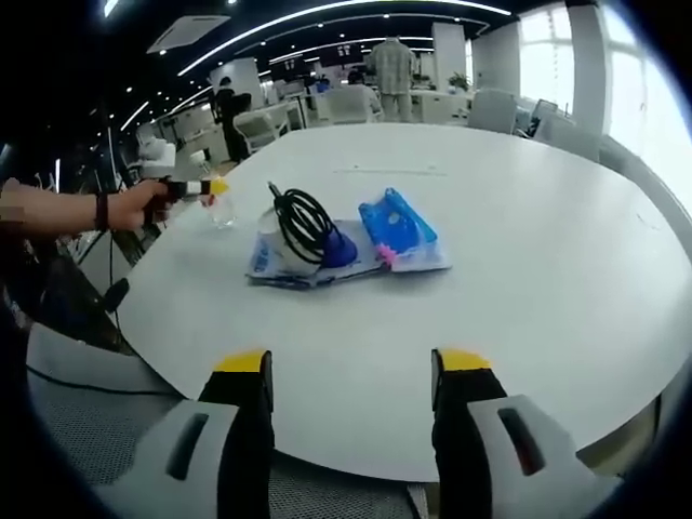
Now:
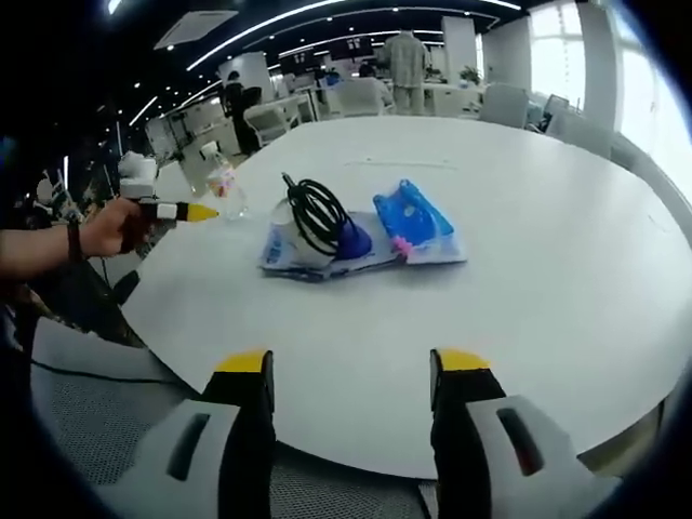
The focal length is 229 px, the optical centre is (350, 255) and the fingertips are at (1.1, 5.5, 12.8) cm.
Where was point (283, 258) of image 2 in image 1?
[270, 267]
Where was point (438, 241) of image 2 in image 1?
[423, 248]
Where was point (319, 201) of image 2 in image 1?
[305, 210]
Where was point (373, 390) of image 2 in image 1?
[366, 395]
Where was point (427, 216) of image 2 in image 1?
[411, 224]
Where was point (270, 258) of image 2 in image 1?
[258, 267]
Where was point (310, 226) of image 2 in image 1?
[296, 235]
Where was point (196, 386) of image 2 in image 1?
[189, 395]
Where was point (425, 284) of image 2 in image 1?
[411, 290]
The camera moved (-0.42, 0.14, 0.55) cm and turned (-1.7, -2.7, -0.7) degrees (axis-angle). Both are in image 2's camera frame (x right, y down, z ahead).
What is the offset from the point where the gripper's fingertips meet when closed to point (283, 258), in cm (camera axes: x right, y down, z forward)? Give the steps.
Same point in image 1: (270, 267)
Lens distortion: small
Corrected for the turn = (270, 267) rotated by (1.7, 2.7, 0.7) degrees = (282, 259)
Shift in x = 282 - 283 = -1 px, too small to triangulate
Depth by eye ≈ 31.9 cm
Right of the camera ≈ -9.5 cm
Down from the camera ≈ 0.4 cm
Offset = (right, down, depth) - fingertips = (-9.5, 0.4, 31.9) - (1.1, 5.5, 12.8) = (-10.6, -5.1, 19.1) cm
Would closing now pinch that exact spot? no
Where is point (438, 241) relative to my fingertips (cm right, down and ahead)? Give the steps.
Same point in image 1: (423, 248)
Lens distortion: small
Corrected for the turn = (423, 248) rotated by (1.7, 2.7, 0.7) degrees = (435, 242)
Shift in x = 435 - 438 = -3 px, too small to triangulate
Depth by eye ≈ 24.8 cm
Right of the camera ≈ 10.1 cm
Down from the camera ≈ -1.6 cm
Offset = (right, down, depth) - fingertips = (10.1, -1.6, 24.8) - (1.1, 5.5, 12.8) = (9.0, -7.1, 12.0) cm
Would closing now pinch that exact spot? no
